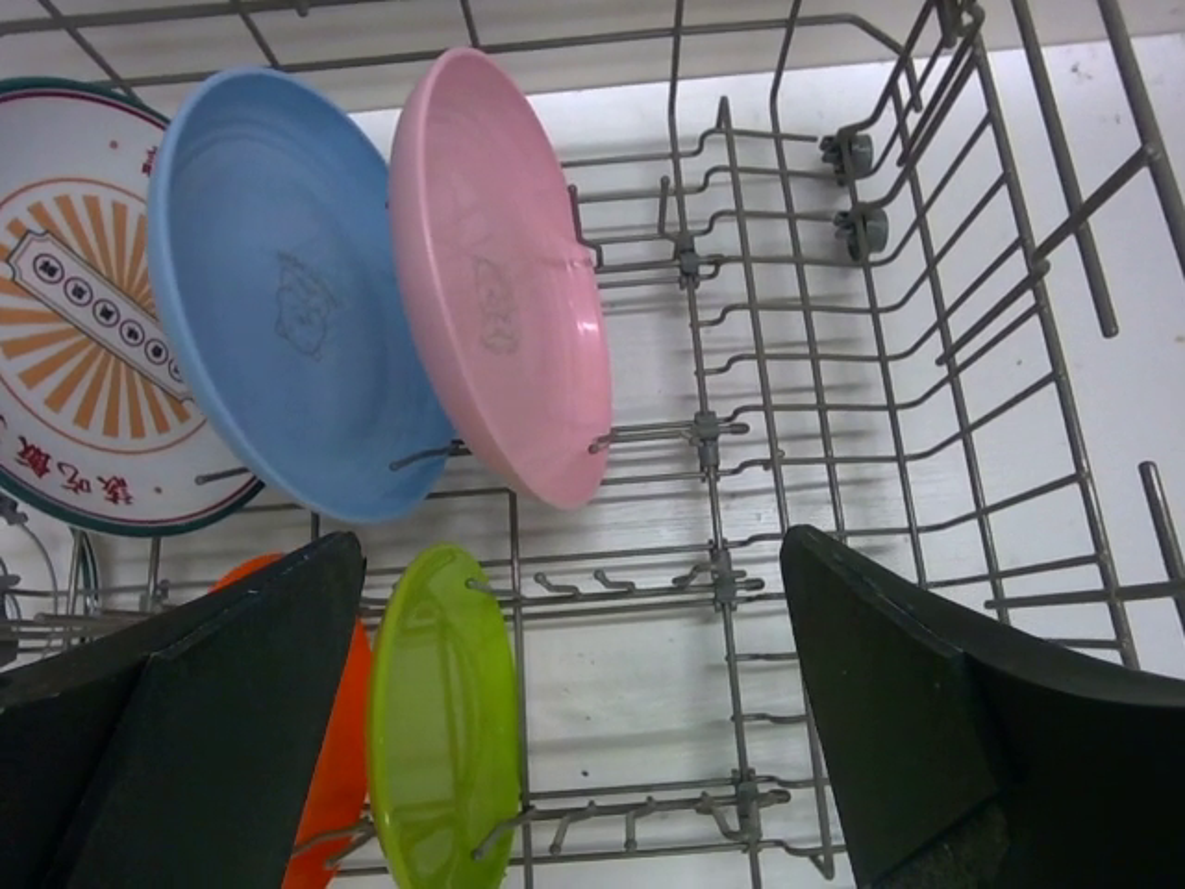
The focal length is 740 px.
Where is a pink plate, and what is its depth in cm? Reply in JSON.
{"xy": [502, 278], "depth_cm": 33.6}
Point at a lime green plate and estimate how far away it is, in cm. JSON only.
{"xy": [441, 725], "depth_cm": 27.7}
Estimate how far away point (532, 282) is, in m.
0.36
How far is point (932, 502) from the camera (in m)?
0.41
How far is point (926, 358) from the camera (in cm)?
43.3
